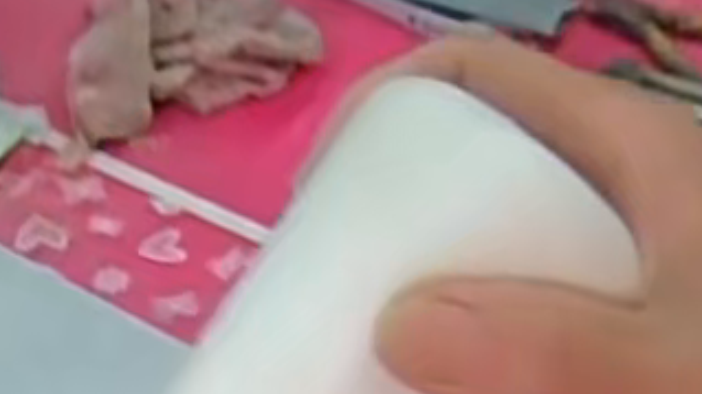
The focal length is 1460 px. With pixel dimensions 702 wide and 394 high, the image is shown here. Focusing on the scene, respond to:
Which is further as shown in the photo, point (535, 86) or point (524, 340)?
point (535, 86)

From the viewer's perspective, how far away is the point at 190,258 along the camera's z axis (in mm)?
604

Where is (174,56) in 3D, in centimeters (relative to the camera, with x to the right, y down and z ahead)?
(-8.3, -6.6, 68.5)

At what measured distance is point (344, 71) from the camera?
715 mm

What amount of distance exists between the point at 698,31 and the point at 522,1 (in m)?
0.095

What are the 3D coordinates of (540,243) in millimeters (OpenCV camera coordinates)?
(34, 9, 270)

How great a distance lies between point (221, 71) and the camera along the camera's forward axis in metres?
0.683

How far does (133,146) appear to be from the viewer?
66.1 centimetres

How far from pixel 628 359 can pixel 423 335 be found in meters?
0.038

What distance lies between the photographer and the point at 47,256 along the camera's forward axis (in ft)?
1.996

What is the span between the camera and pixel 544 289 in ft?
0.877

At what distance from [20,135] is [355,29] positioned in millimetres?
187

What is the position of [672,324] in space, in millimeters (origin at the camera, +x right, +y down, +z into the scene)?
(59, 23, 273)

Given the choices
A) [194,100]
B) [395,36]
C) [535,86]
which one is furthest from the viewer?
[395,36]

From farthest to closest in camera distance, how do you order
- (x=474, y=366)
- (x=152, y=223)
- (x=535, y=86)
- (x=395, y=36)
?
(x=395, y=36) → (x=152, y=223) → (x=535, y=86) → (x=474, y=366)

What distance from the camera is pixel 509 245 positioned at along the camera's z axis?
0.880 ft

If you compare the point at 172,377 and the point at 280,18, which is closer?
the point at 172,377

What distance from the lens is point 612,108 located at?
304 millimetres

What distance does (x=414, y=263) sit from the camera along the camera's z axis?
26.8cm

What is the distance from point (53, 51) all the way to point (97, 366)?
0.261 m

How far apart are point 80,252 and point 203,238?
52 millimetres

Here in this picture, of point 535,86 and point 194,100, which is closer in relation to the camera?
point 535,86

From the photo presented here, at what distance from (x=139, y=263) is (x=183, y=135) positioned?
91 mm
